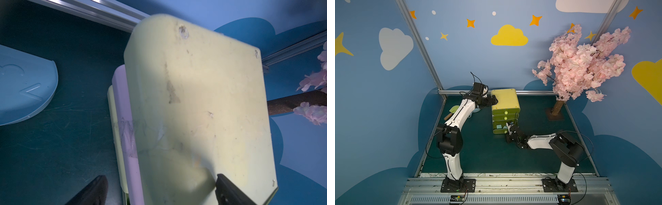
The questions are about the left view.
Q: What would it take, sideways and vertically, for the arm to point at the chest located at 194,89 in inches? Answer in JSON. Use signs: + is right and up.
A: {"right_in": 1.0, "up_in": 2.3}
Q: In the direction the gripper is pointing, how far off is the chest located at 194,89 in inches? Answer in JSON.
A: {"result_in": 1.0}
